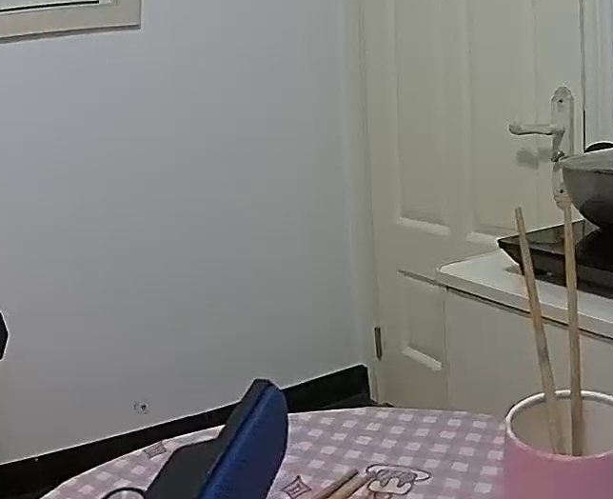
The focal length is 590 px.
At what distance from the camera does the point at x=484, y=450 appear?
Answer: 46 centimeters
Could you work out the distance between the point at x=484, y=450 and the point at x=570, y=83?
Answer: 88 centimeters
Going by depth from the camera, is the point at x=570, y=83 the nearer one relative to the point at x=25, y=189?
Answer: yes
Is it the case that the point at x=230, y=369 is closer to the camera than the point at x=80, y=207?
Answer: no
How far from the point at x=230, y=369 is the point at x=255, y=242?
Answer: 41 centimeters
How far back from the lens is the point at x=255, y=242?
Answer: 180 centimeters
Is the point at x=201, y=333 less than 310 centimeters away from where the picture was taken?
Answer: yes
How far apart, point to point, are the point at x=201, y=333 and the point at x=80, y=207?
Answer: 52 centimeters
